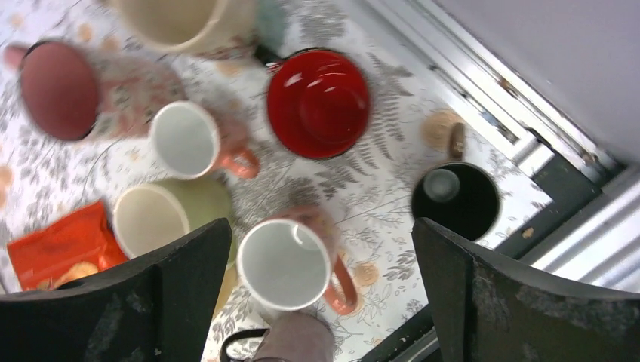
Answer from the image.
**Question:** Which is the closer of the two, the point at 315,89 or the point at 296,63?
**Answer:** The point at 296,63

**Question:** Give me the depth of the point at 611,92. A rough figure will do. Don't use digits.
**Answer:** Twenty-nine centimetres

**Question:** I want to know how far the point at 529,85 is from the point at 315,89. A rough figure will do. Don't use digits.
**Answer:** Twenty-two centimetres

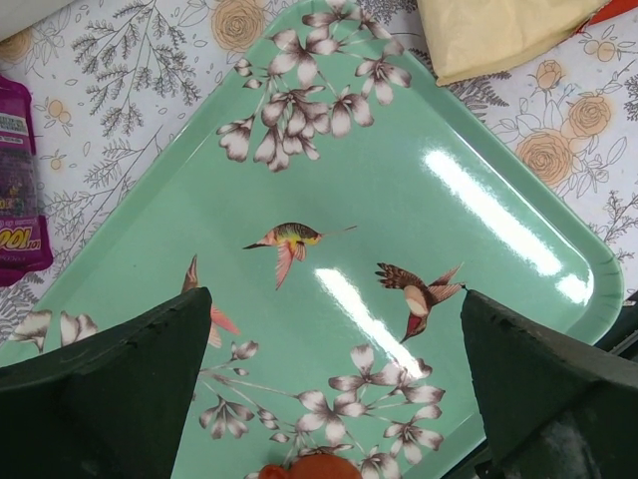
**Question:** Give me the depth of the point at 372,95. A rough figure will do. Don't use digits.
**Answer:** Thirty centimetres

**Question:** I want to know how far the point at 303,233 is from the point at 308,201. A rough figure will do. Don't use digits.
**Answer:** Two centimetres

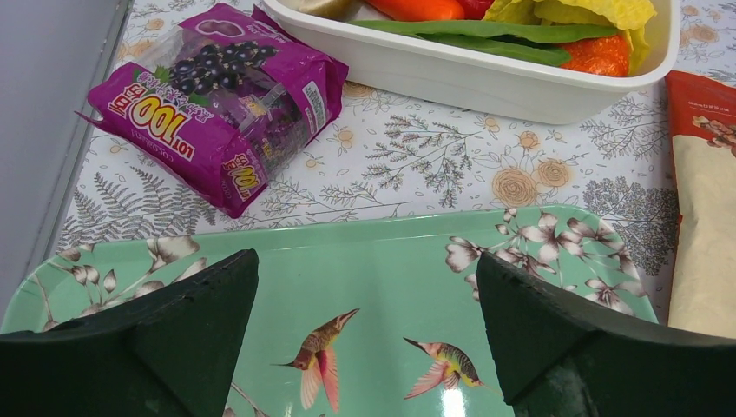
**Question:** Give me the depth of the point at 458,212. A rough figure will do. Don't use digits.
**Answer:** Thirty centimetres

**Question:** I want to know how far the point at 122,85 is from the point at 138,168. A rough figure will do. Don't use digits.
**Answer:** Eight centimetres

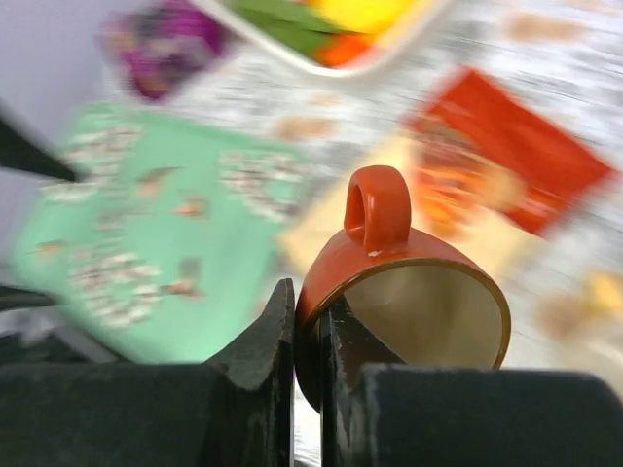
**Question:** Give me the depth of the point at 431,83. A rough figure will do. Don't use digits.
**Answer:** Forty-eight centimetres

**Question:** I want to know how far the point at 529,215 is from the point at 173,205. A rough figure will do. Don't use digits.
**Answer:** Forty-three centimetres

